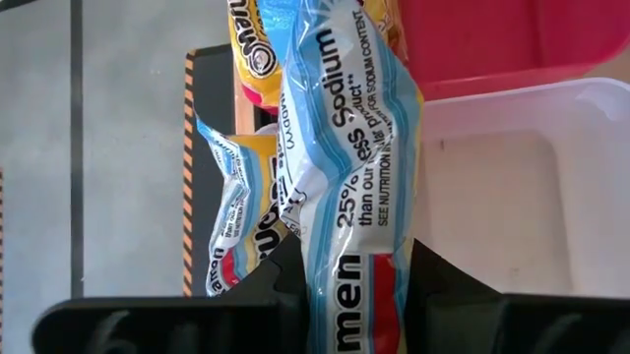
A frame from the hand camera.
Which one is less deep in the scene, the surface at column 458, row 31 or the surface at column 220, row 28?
the surface at column 458, row 31
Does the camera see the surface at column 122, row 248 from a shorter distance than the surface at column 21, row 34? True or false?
true
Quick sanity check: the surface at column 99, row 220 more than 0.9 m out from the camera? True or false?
true
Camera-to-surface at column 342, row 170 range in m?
0.06 m
